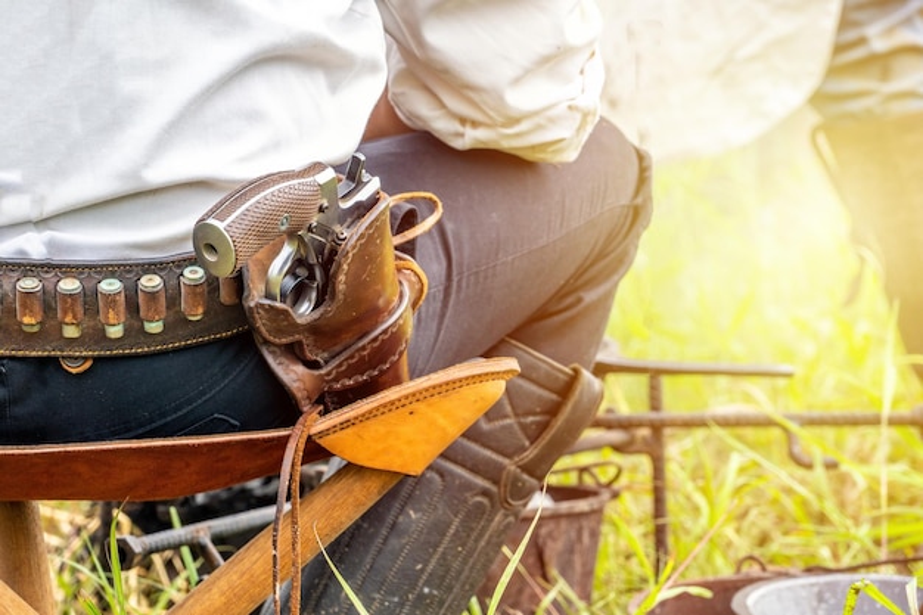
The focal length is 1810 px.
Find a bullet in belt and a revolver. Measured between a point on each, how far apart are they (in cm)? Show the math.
Bullet in belt: at (111, 307), depth ~ 109.7 cm
Revolver: at (292, 217), depth ~ 109.4 cm
Offset across the image ~ 12.3 cm
Depth offset = 109.7 - 109.4 = 0.3 cm
Straight-line distance = sqrt(offset across the image**2 + depth offset**2) = sqrt(12.3**2 + 0.3**2) = 12.3 cm
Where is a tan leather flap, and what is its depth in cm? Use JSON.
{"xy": [415, 416], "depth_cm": 119.8}
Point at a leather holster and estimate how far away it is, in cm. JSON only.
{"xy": [342, 319], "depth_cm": 115.2}
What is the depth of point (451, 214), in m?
1.315
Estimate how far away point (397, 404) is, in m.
1.176
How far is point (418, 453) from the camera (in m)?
1.234
